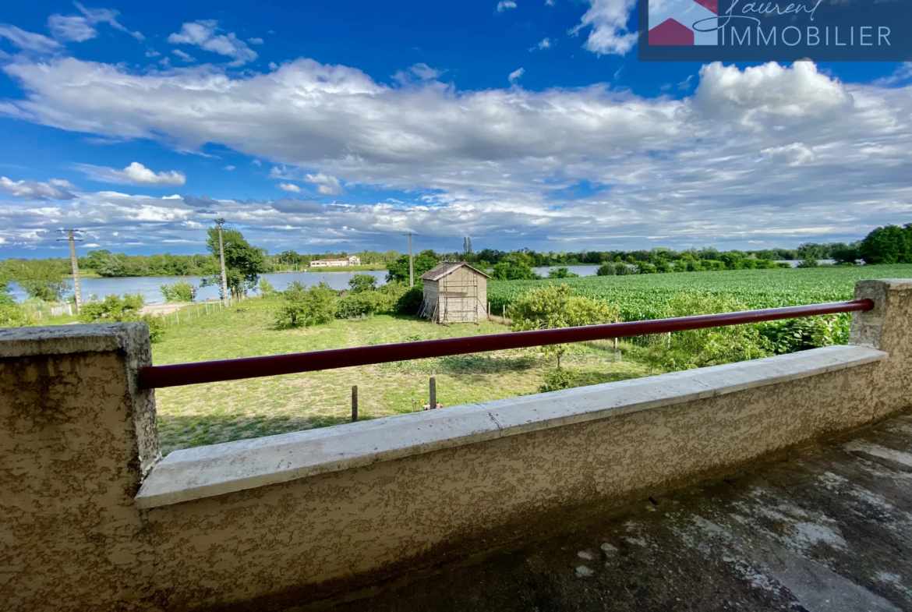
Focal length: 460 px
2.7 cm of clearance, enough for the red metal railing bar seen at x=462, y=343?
No.

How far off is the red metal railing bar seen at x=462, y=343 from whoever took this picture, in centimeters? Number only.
184.9

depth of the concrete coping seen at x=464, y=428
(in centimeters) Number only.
186.6

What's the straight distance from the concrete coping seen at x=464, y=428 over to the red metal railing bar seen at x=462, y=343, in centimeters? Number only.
34.8

